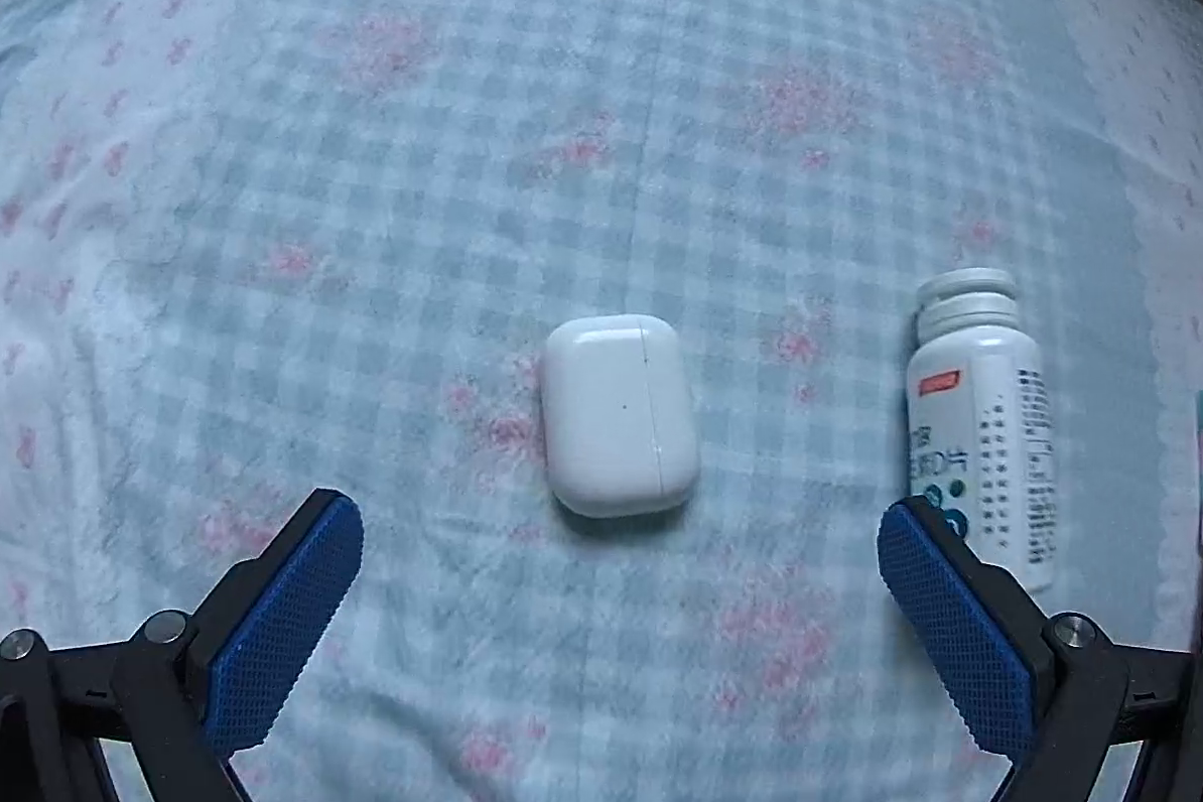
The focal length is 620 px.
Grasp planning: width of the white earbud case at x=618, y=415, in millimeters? 43 millimeters
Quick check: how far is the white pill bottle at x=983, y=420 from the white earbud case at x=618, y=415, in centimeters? 11.2 centimeters
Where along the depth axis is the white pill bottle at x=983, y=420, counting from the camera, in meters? 0.165 meters
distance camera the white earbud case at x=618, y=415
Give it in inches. 6.9 inches
